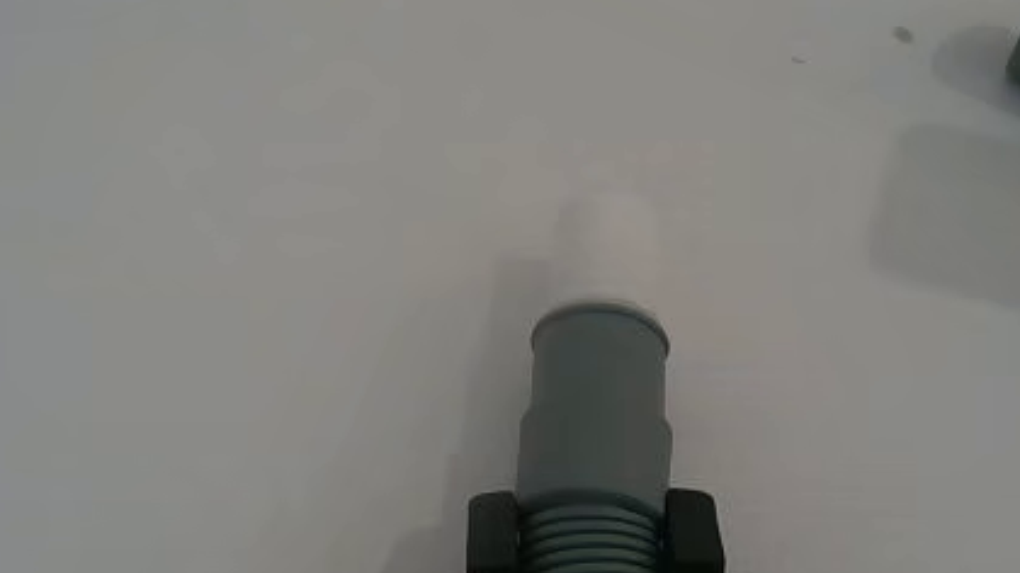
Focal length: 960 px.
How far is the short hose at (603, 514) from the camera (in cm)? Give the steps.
Actual size: about 2.1 cm
Edge pixels: (521, 517), (659, 512)
Size in the image = sqrt((659 - 521)^2 + (517 - 512)^2) = 138 px
Depth = focal length * actual size / size in the image = 960 * 2.1 / 138 = 14.6 cm
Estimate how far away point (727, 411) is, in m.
0.161
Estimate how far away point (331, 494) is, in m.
0.153
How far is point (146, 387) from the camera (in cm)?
15.7
